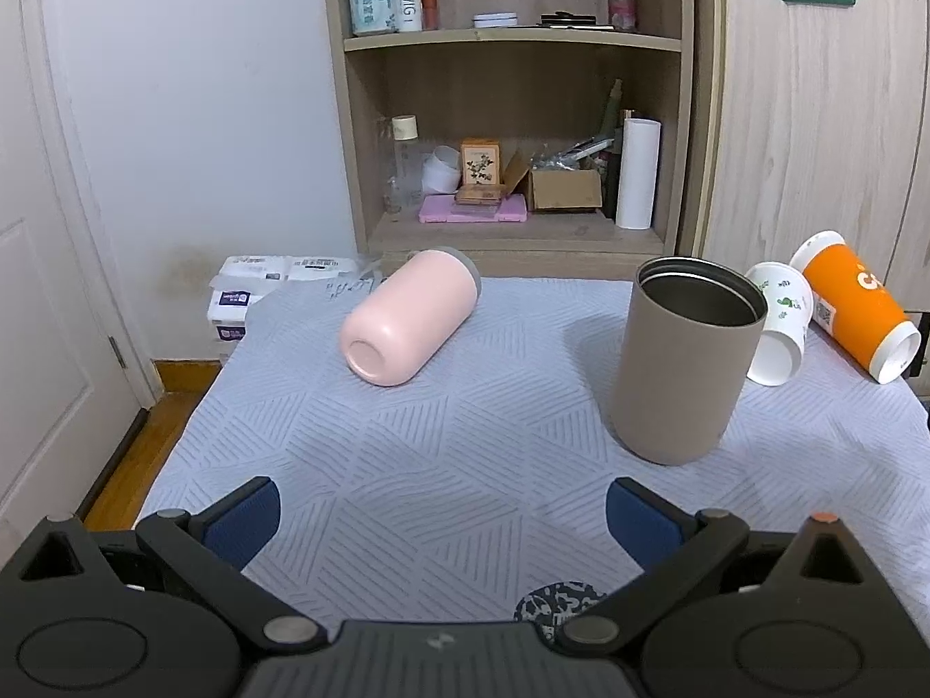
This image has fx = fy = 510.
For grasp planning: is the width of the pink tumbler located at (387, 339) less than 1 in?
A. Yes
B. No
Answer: B. No
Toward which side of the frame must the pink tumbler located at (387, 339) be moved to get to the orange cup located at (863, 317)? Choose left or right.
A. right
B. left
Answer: A. right
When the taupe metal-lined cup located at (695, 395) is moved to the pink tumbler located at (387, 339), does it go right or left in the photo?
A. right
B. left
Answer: B. left
